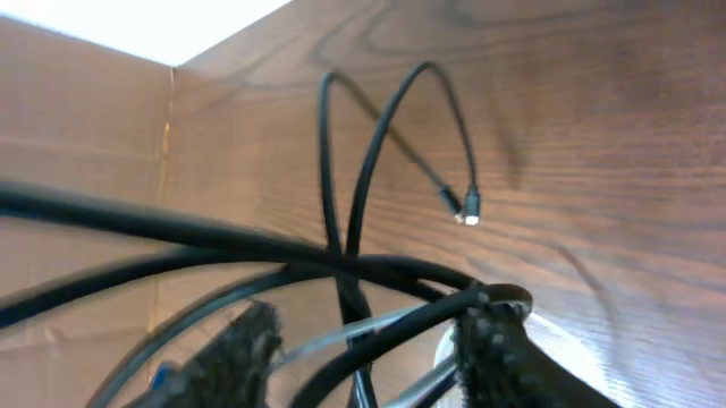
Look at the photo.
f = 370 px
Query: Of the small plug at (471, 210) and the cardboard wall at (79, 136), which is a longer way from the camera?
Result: The cardboard wall is the farther one.
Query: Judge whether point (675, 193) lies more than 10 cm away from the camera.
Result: Yes
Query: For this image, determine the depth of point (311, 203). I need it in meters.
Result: It's roughly 0.48 m from the lens.
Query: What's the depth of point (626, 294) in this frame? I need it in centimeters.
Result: Somewhere near 25 cm.
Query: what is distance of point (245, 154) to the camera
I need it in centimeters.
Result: Estimated at 60 cm.
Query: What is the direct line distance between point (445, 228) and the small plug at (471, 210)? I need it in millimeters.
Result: That's roughly 31 mm.
